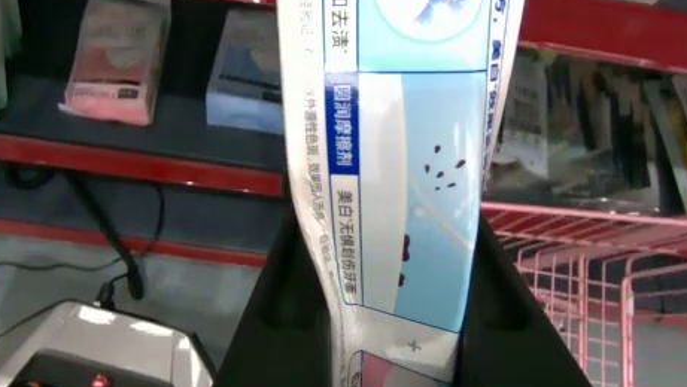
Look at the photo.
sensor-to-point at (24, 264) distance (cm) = 108
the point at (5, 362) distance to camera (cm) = 85
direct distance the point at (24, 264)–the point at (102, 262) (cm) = 17
